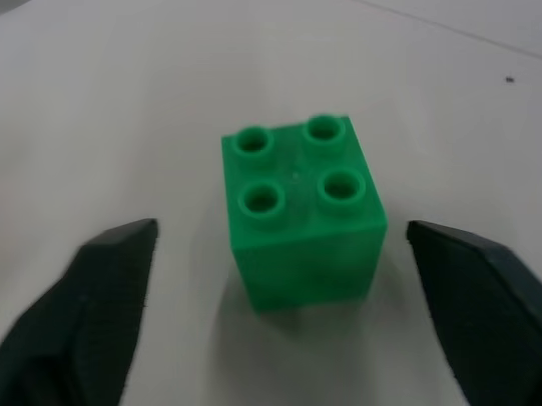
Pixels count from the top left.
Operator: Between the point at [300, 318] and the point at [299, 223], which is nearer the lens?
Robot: The point at [299, 223].
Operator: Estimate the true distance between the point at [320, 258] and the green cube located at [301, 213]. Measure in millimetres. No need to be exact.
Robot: Around 12 mm.
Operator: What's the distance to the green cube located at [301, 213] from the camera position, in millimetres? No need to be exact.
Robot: Around 85 mm.
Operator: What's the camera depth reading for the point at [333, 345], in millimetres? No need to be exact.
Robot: Around 102 mm.
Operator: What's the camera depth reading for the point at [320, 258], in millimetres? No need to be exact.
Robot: Around 88 mm.
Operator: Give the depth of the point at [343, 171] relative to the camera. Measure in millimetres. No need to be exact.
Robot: Around 85 mm.
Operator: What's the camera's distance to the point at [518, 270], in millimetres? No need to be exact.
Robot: Around 68 mm.
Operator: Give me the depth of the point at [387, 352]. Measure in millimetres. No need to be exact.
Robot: Around 98 mm.
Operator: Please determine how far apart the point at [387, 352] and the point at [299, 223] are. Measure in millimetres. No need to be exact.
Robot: Around 42 mm.
